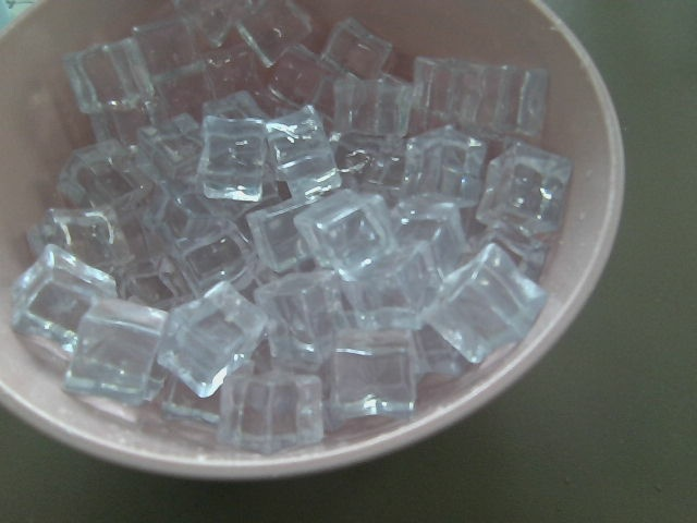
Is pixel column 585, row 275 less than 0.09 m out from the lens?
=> nope
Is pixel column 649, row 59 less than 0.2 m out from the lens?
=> nope
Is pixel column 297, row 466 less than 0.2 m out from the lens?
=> yep
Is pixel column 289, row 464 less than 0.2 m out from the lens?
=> yep
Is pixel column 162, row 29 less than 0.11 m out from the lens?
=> nope
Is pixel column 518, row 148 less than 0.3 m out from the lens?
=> yep
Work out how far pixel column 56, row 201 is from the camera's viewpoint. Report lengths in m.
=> 0.187 m
